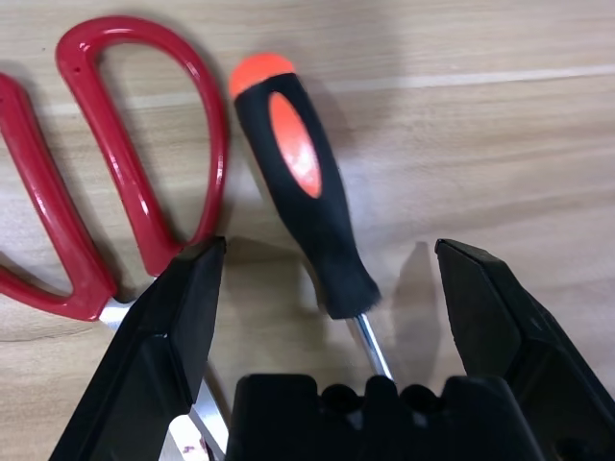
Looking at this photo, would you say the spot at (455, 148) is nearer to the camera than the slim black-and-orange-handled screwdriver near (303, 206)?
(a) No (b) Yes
a
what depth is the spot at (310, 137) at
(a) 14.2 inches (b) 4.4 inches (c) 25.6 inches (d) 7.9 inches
b
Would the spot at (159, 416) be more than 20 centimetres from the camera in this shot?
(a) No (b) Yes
a
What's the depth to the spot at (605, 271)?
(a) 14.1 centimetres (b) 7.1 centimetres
a
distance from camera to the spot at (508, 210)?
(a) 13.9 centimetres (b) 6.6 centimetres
a
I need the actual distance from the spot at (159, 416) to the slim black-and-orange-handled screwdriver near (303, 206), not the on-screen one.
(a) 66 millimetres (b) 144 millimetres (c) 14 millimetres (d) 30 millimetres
a
